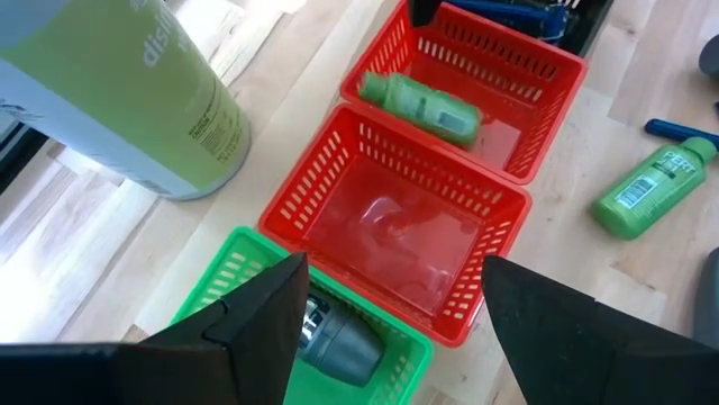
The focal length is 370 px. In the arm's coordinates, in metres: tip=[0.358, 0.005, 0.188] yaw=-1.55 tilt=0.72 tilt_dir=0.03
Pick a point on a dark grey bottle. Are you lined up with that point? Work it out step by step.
Dark grey bottle: at (338, 342)
Spot straight below the gripper: (383, 309)
Offset right in the picture ≈ -0.029 m
Offset up in the picture ≈ -0.018 m
Picture right, in the arm's axes = (cos(yaw), sin(yaw)) = (cos(-1.55), sin(-1.55)) = (0.021, -1.000)
Picture up, in the arm's axes = (-sin(yaw), cos(yaw)) = (1.000, 0.021)
Move = offset right × picture right + offset up × picture up = -0.029 × (0.021, -1.000) + (-0.018) × (1.000, 0.021) = (-0.019, 0.029) m
New position = tip + move = (0.358, 0.005) + (-0.019, 0.029) = (0.339, 0.034) m
Distance to move = √((-0.019)² + 0.029²) = 0.035 m
Lined up (within 0.02 m)? 0.035 ≥ 0.02, so no
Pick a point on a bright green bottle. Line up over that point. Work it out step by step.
Bright green bottle: at (421, 102)
Spot straight below the gripper: (383, 309)
Offset right in the picture ≈ 0.035 m
Offset up in the picture ≈ 0.160 m
Picture right, in the arm's axes = (cos(yaw), sin(yaw)) = (cos(-1.55), sin(-1.55)) = (0.021, -1.000)
Picture up, in the arm's axes = (-sin(yaw), cos(yaw)) = (1.000, 0.021)
Move = offset right × picture right + offset up × picture up = 0.035 × (0.021, -1.000) + 0.160 × (1.000, 0.021) = (0.161, -0.032) m
New position = tip + move = (0.358, 0.005) + (0.161, -0.032) = (0.519, -0.027) m
Distance to move = √(0.161² + (-0.032)²) = 0.164 m
Lined up already (within 0.02 m)? 0.164 ≥ 0.02, so no
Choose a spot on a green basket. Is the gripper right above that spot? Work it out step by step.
Green basket: at (234, 262)
Spot straight below the gripper: (383, 309)
Offset right in the picture ≈ -0.102 m
Offset up in the picture ≈ 0.033 m
Picture right, in the arm's axes = (cos(yaw), sin(yaw)) = (cos(-1.55), sin(-1.55)) = (0.021, -1.000)
Picture up, in the arm's axes = (-sin(yaw), cos(yaw)) = (1.000, 0.021)
Move = offset right × picture right + offset up × picture up = -0.102 × (0.021, -1.000) + 0.033 × (1.000, 0.021) = (0.031, 0.103) m
New position = tip + move = (0.358, 0.005) + (0.031, 0.103) = (0.389, 0.108) m
Distance to move = √(0.031² + 0.103²) = 0.108 m
Lined up (within 0.02 m)? 0.108 ≥ 0.02, so no
